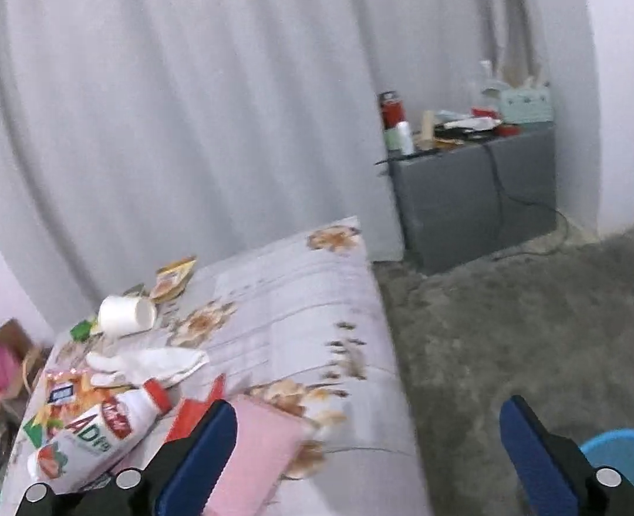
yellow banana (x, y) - not in this picture
depth reading for the point at 272,230 - 1256 millimeters
bottle pixel - 96,439
depth of the grey cabinet - 1046 millimeters
